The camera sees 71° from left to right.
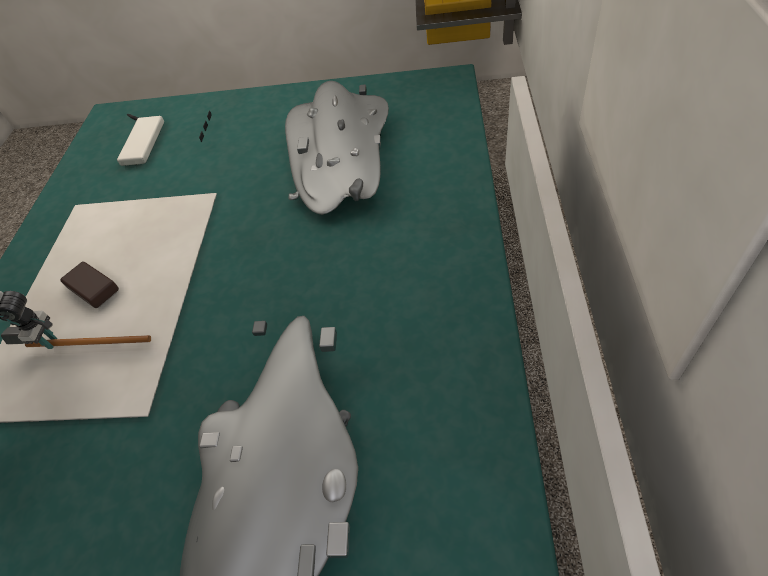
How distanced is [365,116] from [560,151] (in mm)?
937

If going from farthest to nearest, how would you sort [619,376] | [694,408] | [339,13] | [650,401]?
[339,13], [619,376], [650,401], [694,408]

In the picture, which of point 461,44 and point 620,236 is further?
point 461,44

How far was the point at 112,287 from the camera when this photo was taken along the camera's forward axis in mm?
2114

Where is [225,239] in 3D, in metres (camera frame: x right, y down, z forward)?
(-0.674, -0.206, 2.274)

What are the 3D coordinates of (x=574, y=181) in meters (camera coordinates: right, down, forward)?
(0.690, -0.386, 1.937)

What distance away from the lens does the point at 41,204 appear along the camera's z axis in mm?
2585

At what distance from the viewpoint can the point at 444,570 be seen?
1.40 meters

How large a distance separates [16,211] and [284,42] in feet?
7.54

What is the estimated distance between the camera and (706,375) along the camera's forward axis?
3.428 ft

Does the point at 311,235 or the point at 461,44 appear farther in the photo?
the point at 461,44

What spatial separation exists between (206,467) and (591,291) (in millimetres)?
1346

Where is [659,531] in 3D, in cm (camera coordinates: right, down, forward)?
(69.0, 61.0, 133.9)

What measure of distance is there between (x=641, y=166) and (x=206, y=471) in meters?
1.42

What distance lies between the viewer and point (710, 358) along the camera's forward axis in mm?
1025

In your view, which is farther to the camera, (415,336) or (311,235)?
(311,235)

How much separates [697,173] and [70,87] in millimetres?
4704

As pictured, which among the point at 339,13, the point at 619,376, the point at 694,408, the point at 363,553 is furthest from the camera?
the point at 339,13

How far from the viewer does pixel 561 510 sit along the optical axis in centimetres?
217.7

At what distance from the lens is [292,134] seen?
8.424ft

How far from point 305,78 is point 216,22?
730mm

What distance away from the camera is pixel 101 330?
2032 millimetres

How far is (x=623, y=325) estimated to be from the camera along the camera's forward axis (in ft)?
4.95
